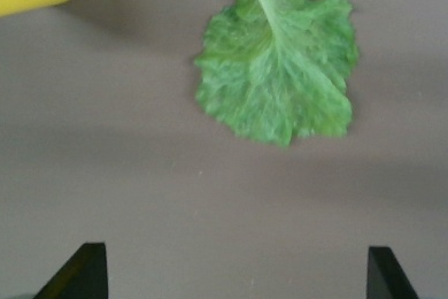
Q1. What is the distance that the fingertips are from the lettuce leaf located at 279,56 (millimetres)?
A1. Around 162 millimetres.

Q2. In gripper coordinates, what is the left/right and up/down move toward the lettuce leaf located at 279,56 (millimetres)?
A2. 18 millimetres right, then 68 millimetres up.

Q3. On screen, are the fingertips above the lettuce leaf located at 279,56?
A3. No.

